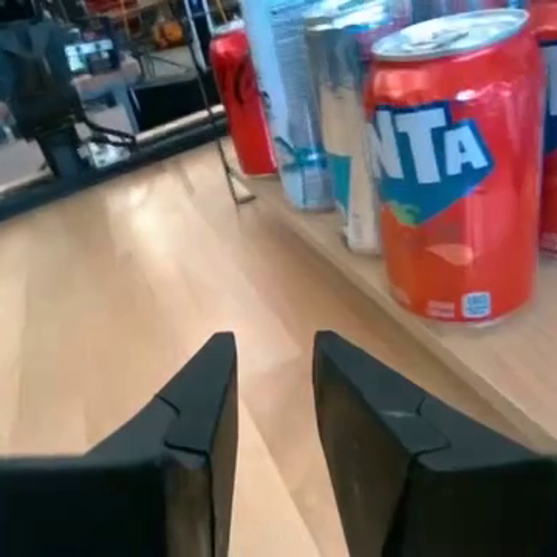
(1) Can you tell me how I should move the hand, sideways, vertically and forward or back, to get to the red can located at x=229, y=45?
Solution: 0.008 m to the left; 0.087 m up; 0.322 m forward
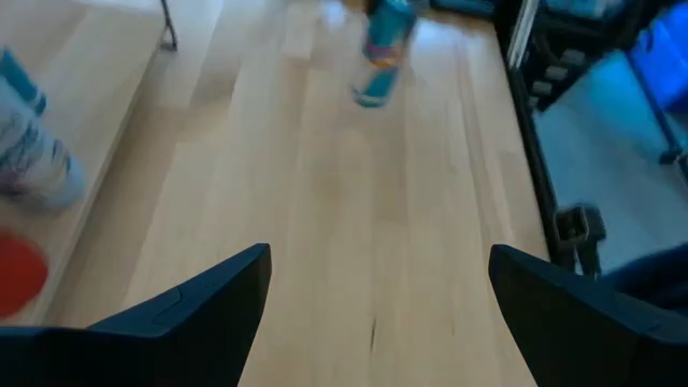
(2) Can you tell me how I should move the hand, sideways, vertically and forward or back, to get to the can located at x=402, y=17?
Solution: 0.044 m to the right; 0.105 m up; 0.289 m forward
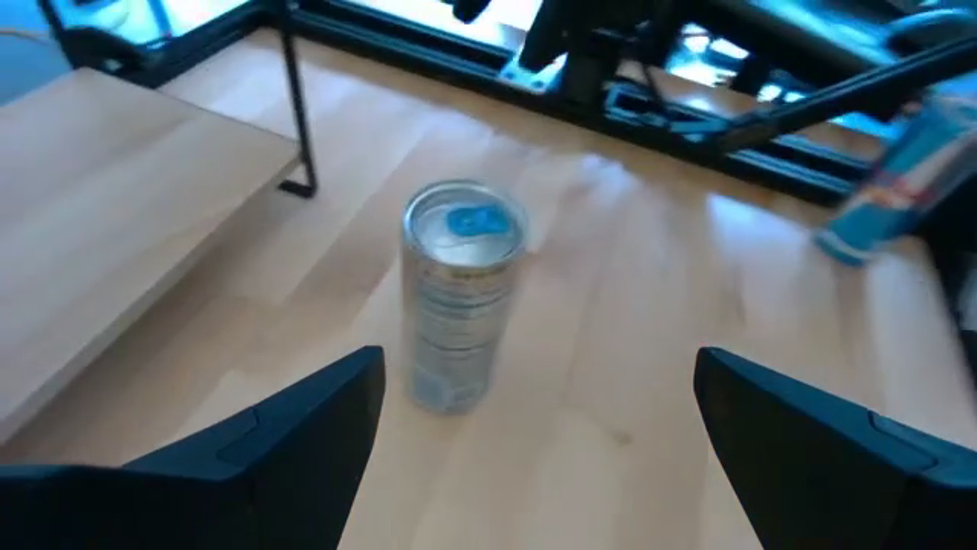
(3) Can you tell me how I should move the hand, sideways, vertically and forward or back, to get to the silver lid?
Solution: 0.023 m to the left; 0.011 m up; 0.103 m forward
